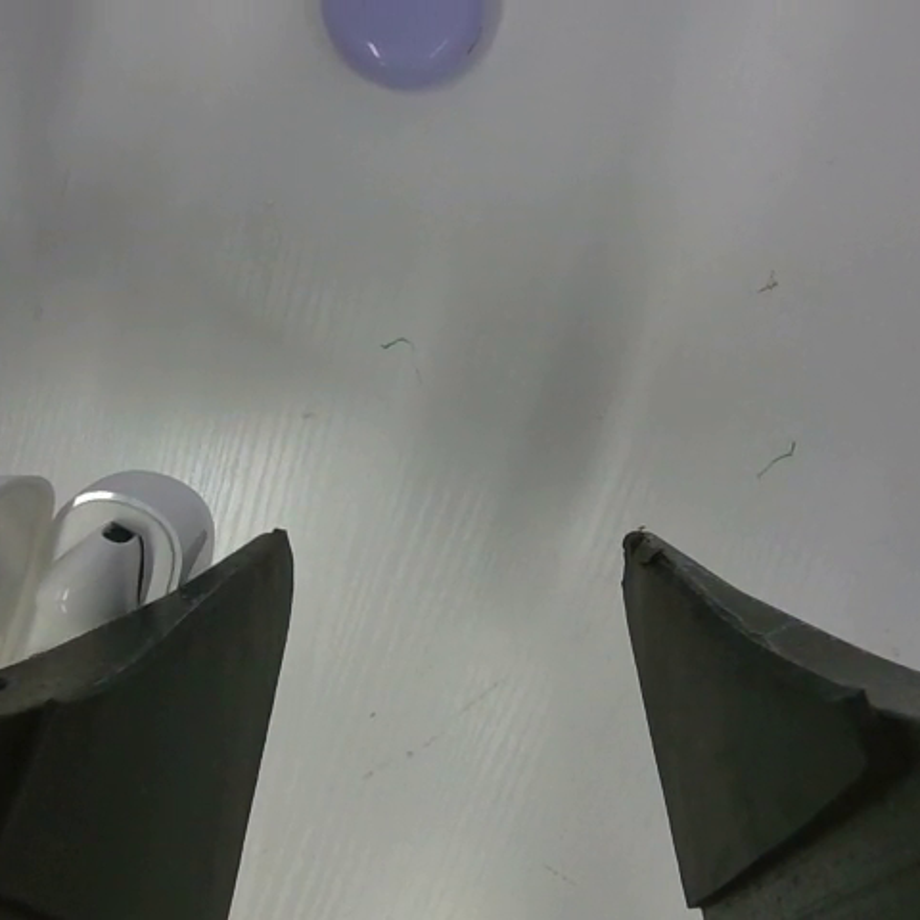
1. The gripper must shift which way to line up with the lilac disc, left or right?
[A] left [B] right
[A] left
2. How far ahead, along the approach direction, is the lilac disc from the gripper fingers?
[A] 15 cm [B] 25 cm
[A] 15 cm
